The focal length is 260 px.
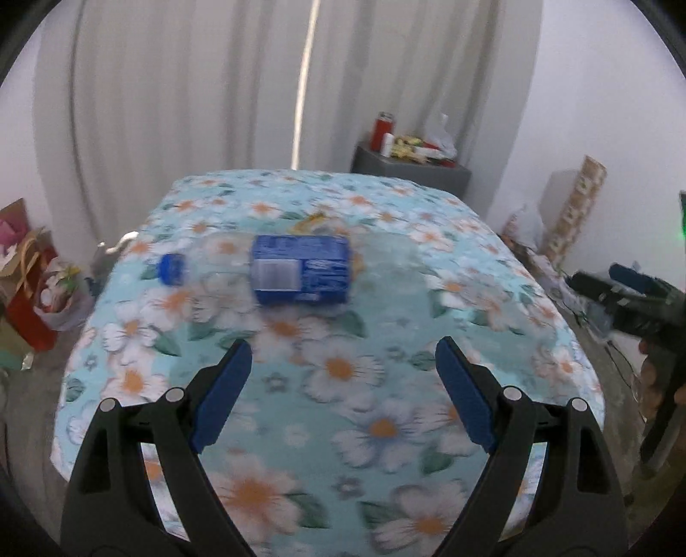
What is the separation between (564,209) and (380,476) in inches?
66.12

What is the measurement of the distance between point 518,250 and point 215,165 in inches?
61.91

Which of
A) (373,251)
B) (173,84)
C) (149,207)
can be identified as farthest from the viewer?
(149,207)

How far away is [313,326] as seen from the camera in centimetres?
22.3

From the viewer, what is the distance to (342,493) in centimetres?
12.1

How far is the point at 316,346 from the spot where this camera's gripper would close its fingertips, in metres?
0.09

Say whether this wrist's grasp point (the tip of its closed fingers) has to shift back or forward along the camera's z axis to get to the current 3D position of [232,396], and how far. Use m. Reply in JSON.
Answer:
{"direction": "back", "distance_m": 0.045}

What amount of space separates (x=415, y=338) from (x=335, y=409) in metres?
0.10

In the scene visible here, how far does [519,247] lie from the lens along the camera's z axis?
1.24 m

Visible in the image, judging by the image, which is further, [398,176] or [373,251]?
[398,176]

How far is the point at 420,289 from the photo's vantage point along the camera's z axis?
281mm

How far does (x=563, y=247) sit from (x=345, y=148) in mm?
1368

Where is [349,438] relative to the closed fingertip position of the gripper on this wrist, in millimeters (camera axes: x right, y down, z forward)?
(3, 78, 23)

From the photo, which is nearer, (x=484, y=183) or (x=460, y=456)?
(x=460, y=456)

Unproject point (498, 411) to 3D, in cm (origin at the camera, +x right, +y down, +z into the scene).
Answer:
(4.7, 4.3, 6.3)

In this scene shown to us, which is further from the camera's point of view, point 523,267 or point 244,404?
point 523,267

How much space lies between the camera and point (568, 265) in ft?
4.08

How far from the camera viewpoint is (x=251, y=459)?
130mm

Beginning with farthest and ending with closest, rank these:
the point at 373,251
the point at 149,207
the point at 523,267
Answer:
the point at 149,207, the point at 523,267, the point at 373,251

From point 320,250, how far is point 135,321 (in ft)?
0.61

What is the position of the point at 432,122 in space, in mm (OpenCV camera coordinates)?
(471, -805, 1191)

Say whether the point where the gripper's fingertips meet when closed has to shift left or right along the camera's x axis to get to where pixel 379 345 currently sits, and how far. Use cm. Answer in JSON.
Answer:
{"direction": "right", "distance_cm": 3.0}

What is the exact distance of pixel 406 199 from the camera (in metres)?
0.47

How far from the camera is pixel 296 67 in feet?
2.62

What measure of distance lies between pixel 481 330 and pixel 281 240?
8.51 inches

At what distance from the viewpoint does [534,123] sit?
0.96 m

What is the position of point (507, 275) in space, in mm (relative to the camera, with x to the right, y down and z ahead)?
(252, 4, 353)
